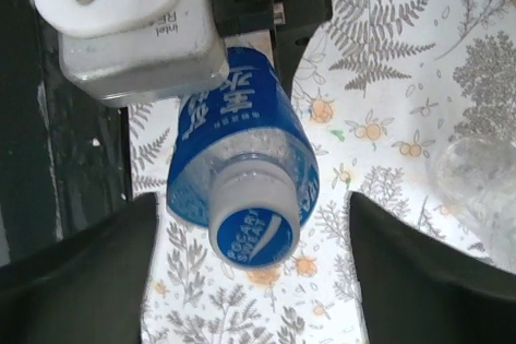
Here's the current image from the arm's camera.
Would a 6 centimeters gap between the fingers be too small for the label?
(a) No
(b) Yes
(a) No
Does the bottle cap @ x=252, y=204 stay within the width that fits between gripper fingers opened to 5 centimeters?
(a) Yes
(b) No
(a) Yes
